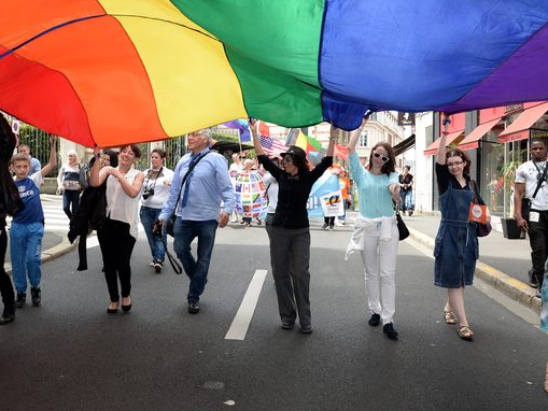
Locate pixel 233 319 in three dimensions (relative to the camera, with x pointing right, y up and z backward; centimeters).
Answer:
(-45, -123, -566)

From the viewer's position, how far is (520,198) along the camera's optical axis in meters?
7.11

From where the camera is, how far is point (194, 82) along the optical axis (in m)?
4.88

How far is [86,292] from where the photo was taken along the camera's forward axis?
681cm

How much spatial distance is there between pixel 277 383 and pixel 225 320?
178 centimetres

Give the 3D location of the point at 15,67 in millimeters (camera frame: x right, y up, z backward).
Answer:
(-2292, 1228, -4541)

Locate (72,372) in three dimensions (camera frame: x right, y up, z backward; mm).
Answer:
(-1566, -1302, -4012)

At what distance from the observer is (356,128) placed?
16.3 ft

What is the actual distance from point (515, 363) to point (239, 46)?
11.6 ft

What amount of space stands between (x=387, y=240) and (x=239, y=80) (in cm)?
217

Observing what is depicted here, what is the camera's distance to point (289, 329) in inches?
209

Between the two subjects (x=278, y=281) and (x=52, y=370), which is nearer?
(x=52, y=370)

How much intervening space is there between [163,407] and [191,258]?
2652 mm

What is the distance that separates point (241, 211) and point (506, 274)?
355 inches

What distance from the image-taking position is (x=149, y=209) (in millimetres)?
8304

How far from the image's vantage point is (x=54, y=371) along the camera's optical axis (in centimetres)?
402

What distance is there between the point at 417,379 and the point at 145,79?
358 centimetres

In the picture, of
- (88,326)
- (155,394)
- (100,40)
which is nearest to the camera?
(155,394)

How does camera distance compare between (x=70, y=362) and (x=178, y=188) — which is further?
(x=178, y=188)

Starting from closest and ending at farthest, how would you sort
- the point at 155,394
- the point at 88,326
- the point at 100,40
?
the point at 155,394 < the point at 100,40 < the point at 88,326

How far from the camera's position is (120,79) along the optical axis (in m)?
4.98

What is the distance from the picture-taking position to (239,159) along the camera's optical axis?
17227mm

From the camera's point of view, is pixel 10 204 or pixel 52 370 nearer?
pixel 52 370
